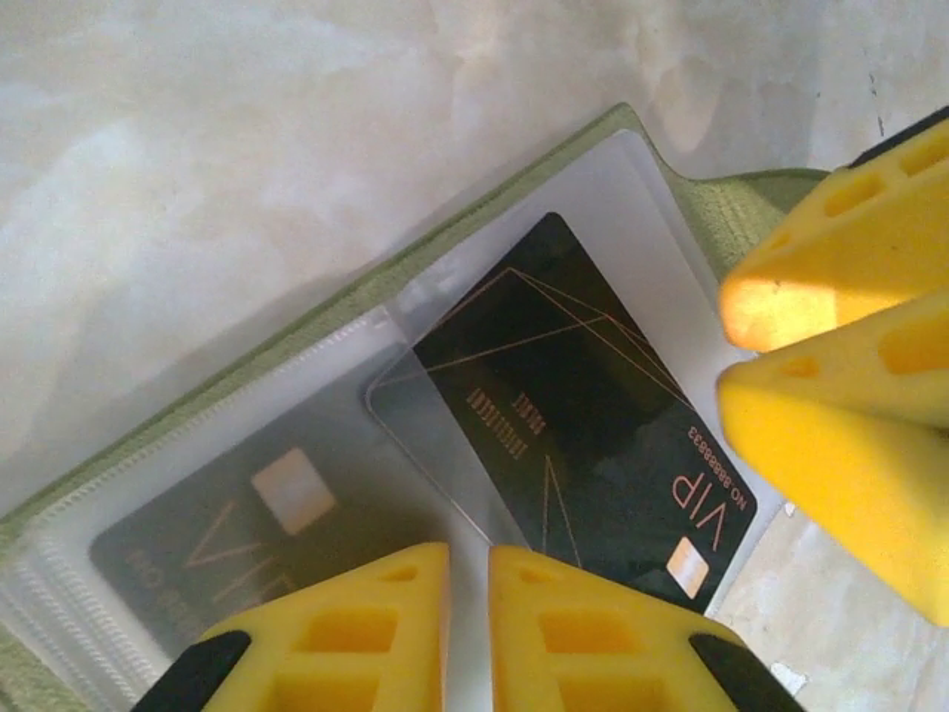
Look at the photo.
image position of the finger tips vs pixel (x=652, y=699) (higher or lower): higher
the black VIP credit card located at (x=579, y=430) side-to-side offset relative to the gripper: right 22 mm
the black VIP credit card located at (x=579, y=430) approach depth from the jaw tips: 31 mm
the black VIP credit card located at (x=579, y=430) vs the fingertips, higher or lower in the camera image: higher
